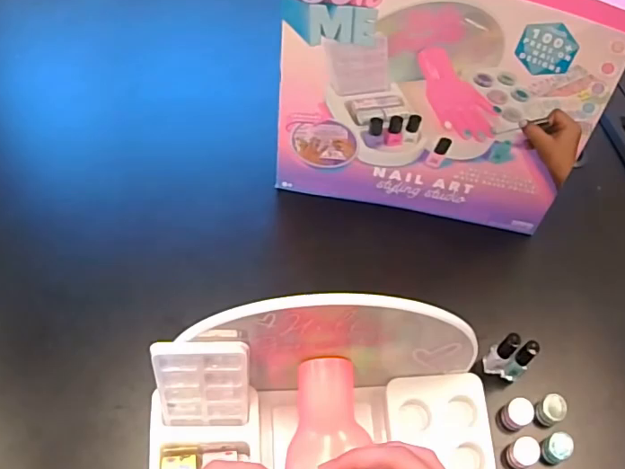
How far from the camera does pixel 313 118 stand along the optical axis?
1.777 ft

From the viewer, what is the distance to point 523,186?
57.1 cm

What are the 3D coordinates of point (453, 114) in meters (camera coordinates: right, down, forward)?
(0.136, -0.116, 0.510)

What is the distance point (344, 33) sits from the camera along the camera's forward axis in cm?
45.5

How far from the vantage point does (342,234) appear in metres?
0.615

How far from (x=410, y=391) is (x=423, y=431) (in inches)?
1.44

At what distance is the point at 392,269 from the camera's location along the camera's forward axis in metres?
0.606

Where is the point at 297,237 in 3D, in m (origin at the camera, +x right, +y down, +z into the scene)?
(-0.016, 0.004, 0.624)

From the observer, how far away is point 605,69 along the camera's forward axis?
1.430ft

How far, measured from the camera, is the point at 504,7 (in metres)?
0.410

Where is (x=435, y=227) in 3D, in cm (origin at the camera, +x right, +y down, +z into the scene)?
(14.3, -1.0, 62.8)

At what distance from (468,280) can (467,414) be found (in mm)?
192

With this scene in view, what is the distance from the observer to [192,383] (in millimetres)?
405

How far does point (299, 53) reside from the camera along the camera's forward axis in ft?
1.579
